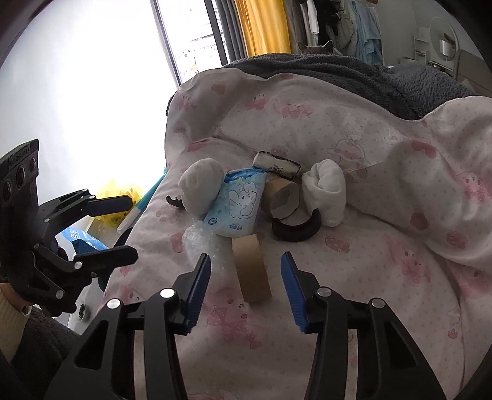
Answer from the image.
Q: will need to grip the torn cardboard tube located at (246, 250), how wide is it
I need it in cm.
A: 2.0
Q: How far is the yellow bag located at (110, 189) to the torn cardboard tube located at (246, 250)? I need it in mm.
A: 1128
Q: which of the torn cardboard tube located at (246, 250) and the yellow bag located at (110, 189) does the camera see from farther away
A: yellow bag
